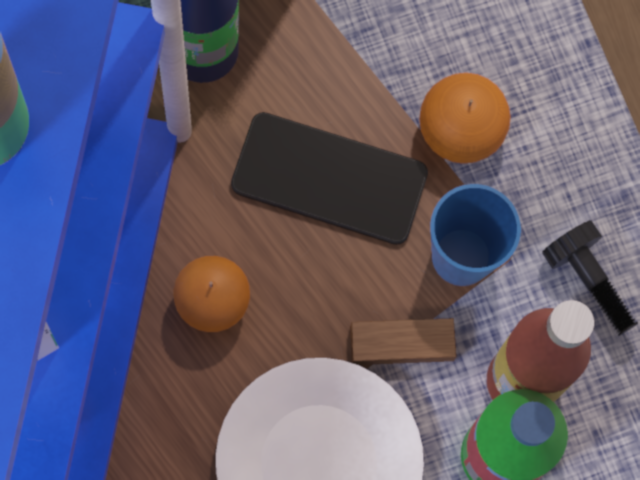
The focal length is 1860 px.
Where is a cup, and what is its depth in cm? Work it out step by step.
Position in the image: (473, 233)
Edge pixels: (473, 184), (478, 280)
Size in pixels = √((478 − 473)² + (280 − 184)²) = 96 px
Actual size ≈ 7.6 cm
Depth = focal length × actual size / size in pixels = 1860 × 7.6 / 96 = 147.2 cm
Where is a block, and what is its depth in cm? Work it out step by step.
Position in the image: (403, 341)
Edge pixels: (351, 343), (454, 339)
Size in pixels = √((454 − 351)² + (343 − 339)²) = 103 px
Actual size ≈ 8.2 cm
Depth = focal length × actual size / size in pixels = 1860 × 8.2 / 103 = 148.1 cm
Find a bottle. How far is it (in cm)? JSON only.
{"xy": [515, 438], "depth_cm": 133.6}
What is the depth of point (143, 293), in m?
1.492
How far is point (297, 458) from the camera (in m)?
1.474
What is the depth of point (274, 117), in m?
1.539
